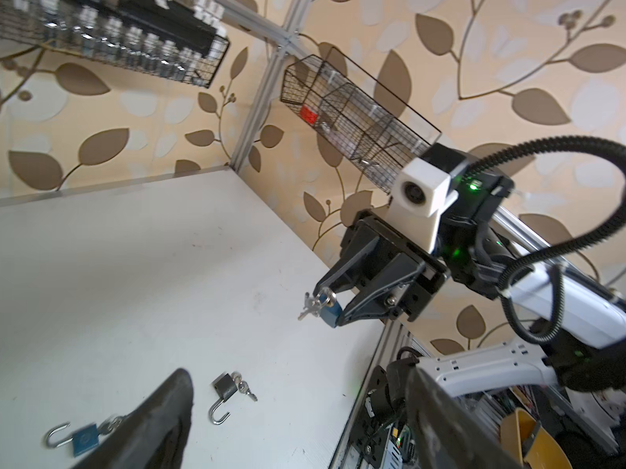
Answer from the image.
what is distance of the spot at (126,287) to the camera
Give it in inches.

18.2 inches

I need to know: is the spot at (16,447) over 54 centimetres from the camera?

No

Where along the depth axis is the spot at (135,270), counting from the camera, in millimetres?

493 millimetres

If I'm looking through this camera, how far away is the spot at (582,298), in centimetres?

35.2 centimetres

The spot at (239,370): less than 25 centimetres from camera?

No

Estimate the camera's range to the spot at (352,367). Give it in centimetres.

62.1 centimetres

